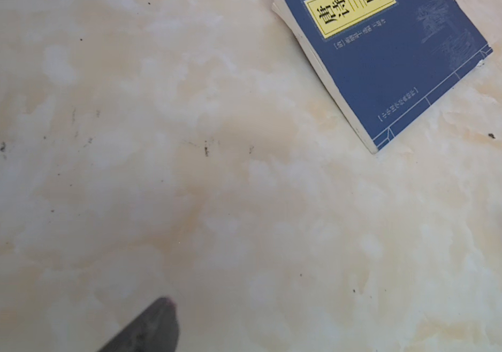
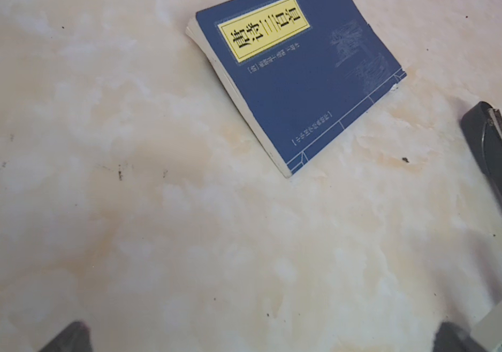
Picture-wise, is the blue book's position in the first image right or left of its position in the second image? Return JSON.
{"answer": "right"}

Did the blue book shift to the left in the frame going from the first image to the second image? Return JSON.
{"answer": "yes"}

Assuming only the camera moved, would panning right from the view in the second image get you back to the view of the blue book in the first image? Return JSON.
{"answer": "no"}

